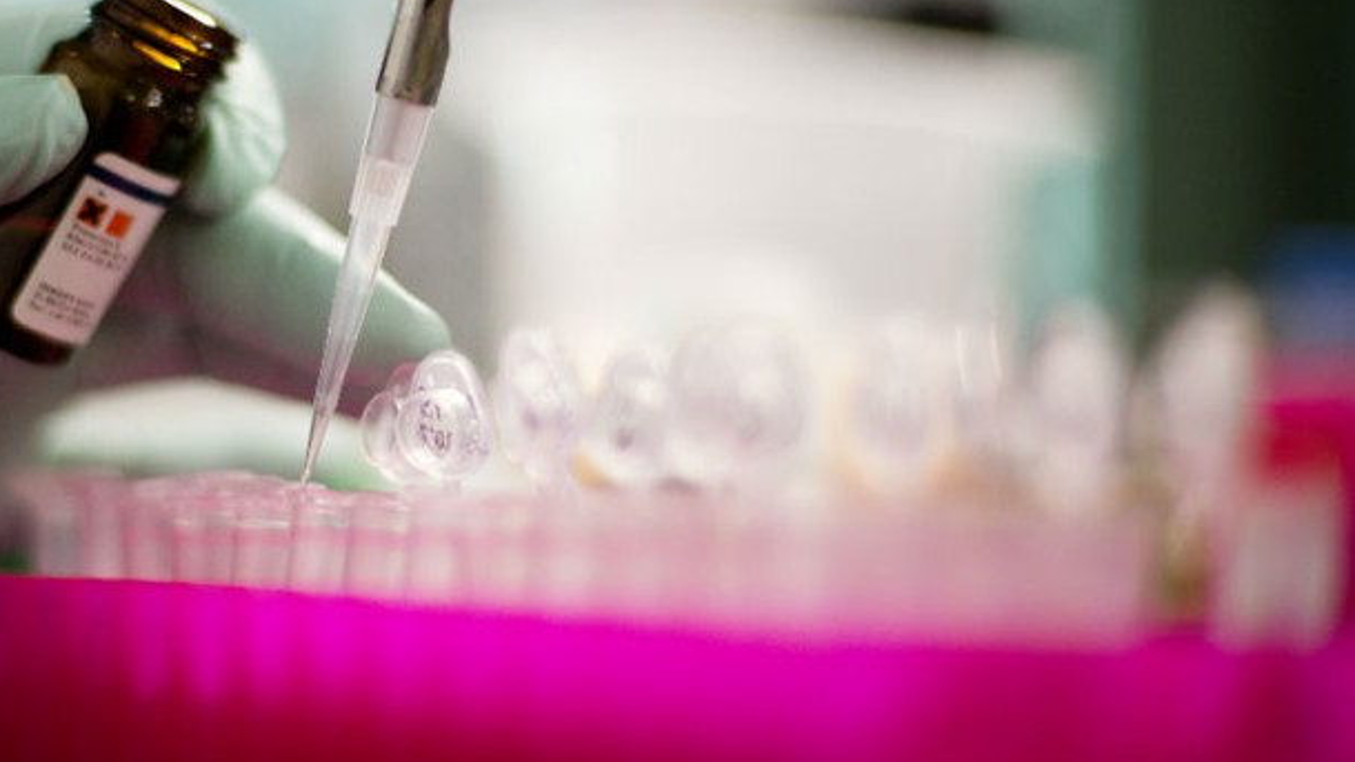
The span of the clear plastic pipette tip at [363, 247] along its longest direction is 4.9 centimetres.
